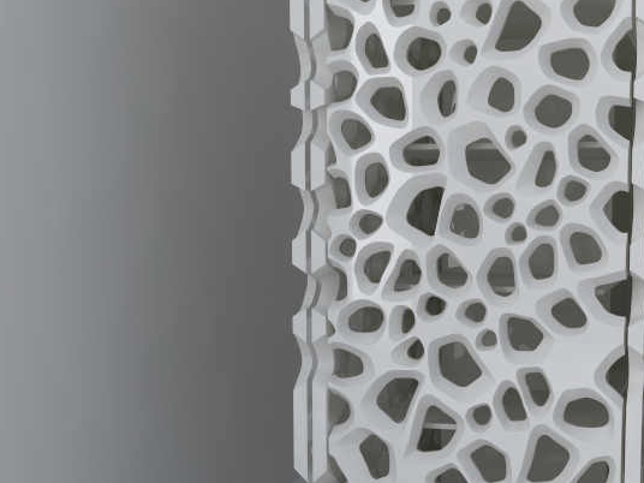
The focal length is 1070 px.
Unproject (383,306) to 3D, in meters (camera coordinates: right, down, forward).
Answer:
(0.21, 0.22, 3.57)

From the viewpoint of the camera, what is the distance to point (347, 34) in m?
3.84

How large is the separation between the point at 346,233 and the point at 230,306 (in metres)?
2.07

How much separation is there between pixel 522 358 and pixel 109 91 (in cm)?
211

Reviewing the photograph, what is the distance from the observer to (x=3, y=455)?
3855 millimetres

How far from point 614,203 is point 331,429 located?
2199mm

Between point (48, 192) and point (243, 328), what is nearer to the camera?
point (48, 192)

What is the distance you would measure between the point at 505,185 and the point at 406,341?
618 millimetres

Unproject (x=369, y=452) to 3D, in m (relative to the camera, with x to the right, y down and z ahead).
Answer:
(0.18, 0.82, 4.10)

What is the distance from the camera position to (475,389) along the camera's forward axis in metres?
3.49

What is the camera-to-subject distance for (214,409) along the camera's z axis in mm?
5392

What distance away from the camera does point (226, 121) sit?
5.53 m

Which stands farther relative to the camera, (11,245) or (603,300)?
(603,300)

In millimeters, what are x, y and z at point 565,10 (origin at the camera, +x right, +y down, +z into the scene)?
(764, -726, 3350)

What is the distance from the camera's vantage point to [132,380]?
4669 mm

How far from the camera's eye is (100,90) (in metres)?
4.46

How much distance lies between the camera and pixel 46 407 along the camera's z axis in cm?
409

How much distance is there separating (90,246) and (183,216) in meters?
0.78

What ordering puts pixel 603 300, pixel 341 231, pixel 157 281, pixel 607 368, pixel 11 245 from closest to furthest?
1. pixel 607 368
2. pixel 341 231
3. pixel 11 245
4. pixel 603 300
5. pixel 157 281

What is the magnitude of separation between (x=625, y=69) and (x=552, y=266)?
137cm

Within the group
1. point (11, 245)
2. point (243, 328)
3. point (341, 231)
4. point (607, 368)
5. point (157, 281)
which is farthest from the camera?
point (243, 328)

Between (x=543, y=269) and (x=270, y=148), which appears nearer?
(x=543, y=269)

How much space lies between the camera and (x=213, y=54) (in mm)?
5395
